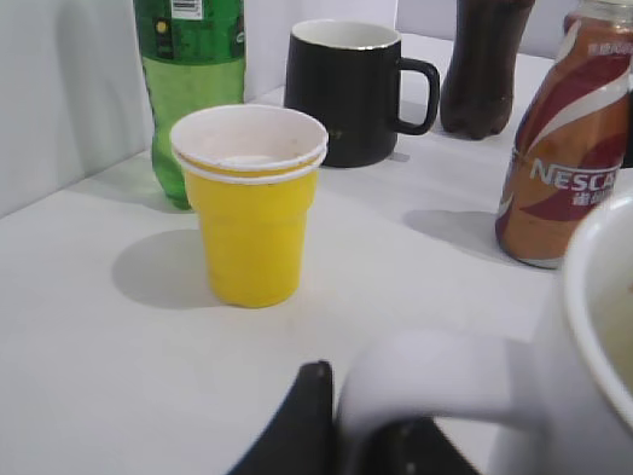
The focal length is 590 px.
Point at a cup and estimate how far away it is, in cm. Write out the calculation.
Position in the image: (344, 63)
Edge pixels: (285, 89), (438, 102)
Size in the image = √((438 − 285)² + (102 − 89)²) = 154 px
Physical size ≈ 11.1 cm
Distance = focal length × physical size ÷ size in the image = 590 × 11.1 ÷ 154 = 42.5 cm
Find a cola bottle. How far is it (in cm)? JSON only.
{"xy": [495, 5], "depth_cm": 44.7}
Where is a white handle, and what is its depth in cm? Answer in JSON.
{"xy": [420, 374], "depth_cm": 8.9}
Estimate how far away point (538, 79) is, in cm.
65.9
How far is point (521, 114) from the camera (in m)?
0.56
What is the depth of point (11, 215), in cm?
35.9
